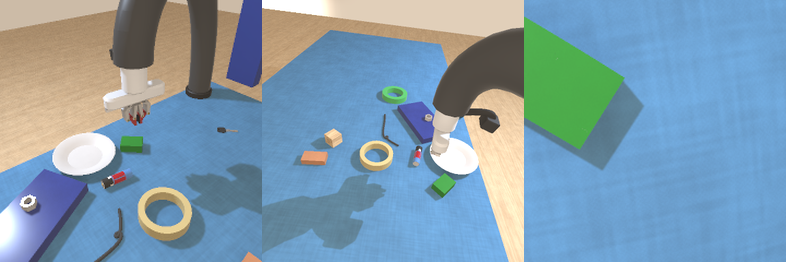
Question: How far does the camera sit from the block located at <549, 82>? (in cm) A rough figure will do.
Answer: 20 cm

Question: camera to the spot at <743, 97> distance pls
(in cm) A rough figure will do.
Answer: 25 cm

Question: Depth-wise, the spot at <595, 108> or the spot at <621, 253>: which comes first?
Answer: the spot at <595, 108>

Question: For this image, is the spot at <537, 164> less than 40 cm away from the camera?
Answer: yes

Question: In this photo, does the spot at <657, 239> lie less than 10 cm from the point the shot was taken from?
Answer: no

